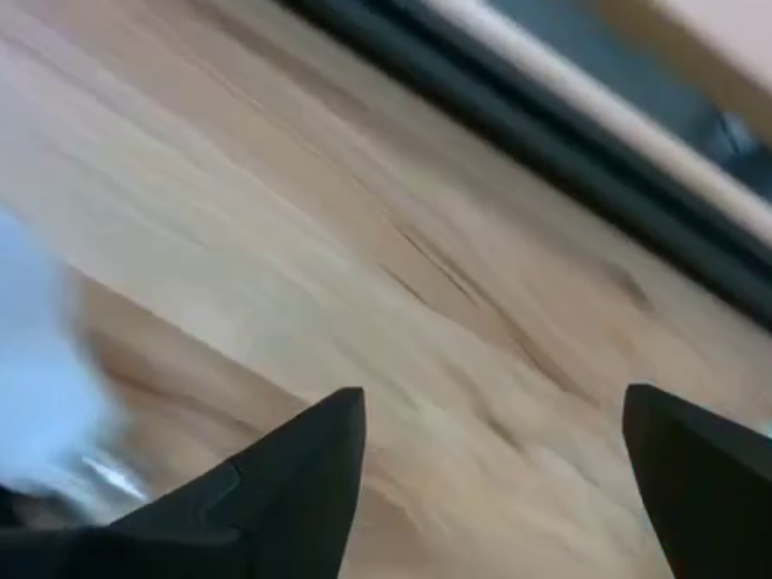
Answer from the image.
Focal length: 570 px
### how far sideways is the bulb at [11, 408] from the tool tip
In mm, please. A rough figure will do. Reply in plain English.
Laterally, the bulb at [11, 408] lies away from the gripper tips by 113 mm to the left.

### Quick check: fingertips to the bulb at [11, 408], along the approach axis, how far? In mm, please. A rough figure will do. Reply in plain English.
Measured along the approach axis, the fingertips are short of the bulb at [11, 408] by 18 mm.

